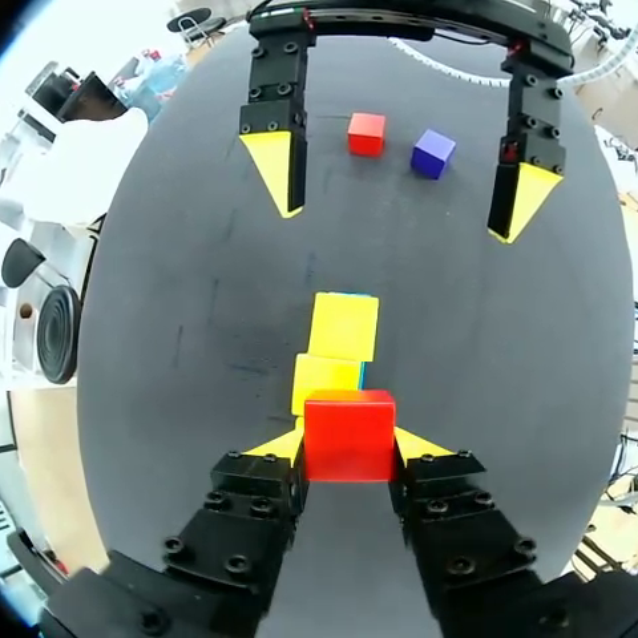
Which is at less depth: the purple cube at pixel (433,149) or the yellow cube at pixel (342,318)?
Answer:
The yellow cube
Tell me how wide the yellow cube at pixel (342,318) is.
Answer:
3.1 centimeters
